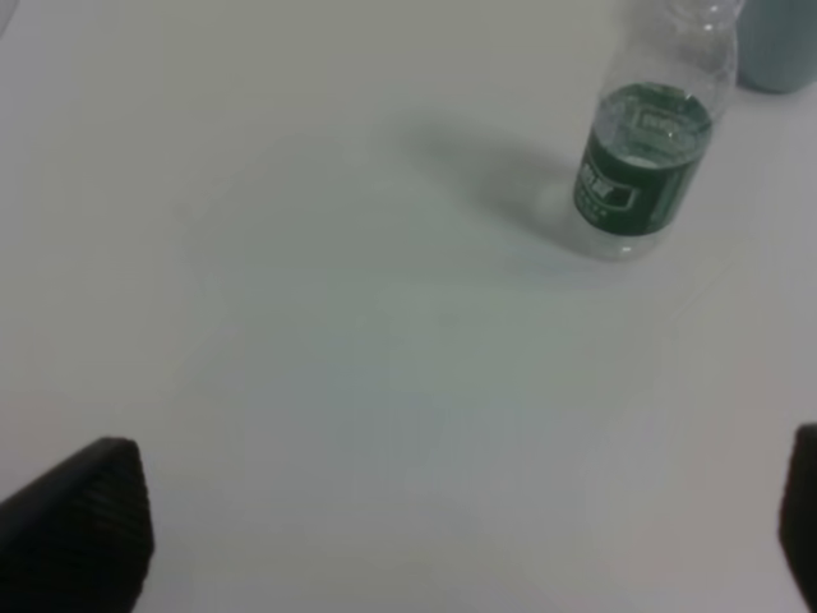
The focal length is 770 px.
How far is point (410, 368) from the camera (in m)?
0.377
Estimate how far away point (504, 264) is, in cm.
41.8
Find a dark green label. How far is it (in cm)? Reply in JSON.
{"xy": [651, 134], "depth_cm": 34.3}
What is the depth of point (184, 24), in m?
0.538
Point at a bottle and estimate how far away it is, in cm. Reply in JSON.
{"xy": [673, 70], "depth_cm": 32.7}
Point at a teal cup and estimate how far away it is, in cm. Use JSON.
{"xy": [775, 28], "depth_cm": 47.1}
